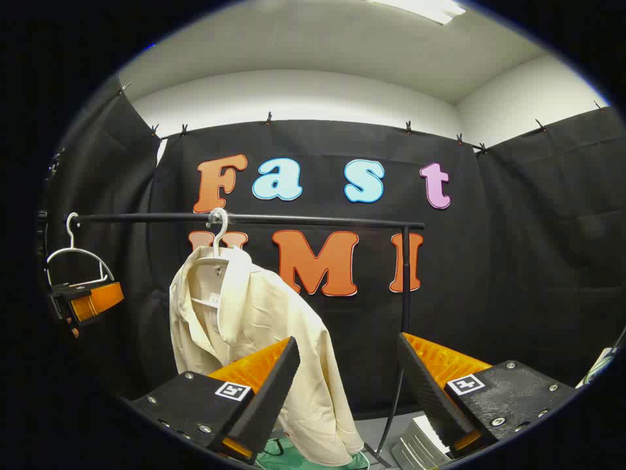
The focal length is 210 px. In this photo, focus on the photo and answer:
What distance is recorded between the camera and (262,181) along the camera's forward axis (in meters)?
0.98

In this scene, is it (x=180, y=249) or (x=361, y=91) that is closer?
(x=180, y=249)

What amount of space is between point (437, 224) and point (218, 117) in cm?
155.0

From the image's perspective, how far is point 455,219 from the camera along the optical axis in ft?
3.07

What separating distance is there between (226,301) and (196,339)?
239 mm

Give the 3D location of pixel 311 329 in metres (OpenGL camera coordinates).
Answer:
(-0.006, -0.141, -0.250)

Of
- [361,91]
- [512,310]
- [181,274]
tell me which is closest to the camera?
[181,274]

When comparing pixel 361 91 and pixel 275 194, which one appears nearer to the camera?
pixel 275 194

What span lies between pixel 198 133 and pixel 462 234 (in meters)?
1.72

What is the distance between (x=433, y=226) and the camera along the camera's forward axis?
93.1 cm

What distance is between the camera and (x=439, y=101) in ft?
4.68

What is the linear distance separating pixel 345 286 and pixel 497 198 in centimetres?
113.1

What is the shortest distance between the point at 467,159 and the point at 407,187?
22.73 inches

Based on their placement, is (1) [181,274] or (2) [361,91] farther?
(2) [361,91]

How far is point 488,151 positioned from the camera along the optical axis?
3.053 ft

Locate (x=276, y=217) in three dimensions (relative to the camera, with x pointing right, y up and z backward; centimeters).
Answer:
(-7.1, 3.8, -39.6)

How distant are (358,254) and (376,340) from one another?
0.50 m

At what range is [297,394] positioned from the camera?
0.23 metres

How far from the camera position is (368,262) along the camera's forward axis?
912 millimetres

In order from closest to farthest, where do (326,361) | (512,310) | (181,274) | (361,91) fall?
(326,361)
(181,274)
(512,310)
(361,91)

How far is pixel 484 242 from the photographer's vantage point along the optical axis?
2.994 ft

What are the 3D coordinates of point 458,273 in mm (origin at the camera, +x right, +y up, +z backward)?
(773, -232, -897)

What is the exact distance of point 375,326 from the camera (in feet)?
2.87
